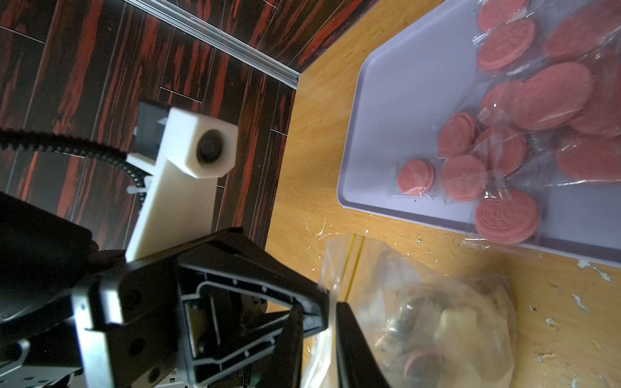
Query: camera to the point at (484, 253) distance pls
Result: Approx. 20.6 cm
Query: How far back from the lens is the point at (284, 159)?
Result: Approx. 73.6 cm
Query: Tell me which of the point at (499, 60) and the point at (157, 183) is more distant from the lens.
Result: The point at (499, 60)
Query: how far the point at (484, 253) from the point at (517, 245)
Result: Approx. 2.6 cm
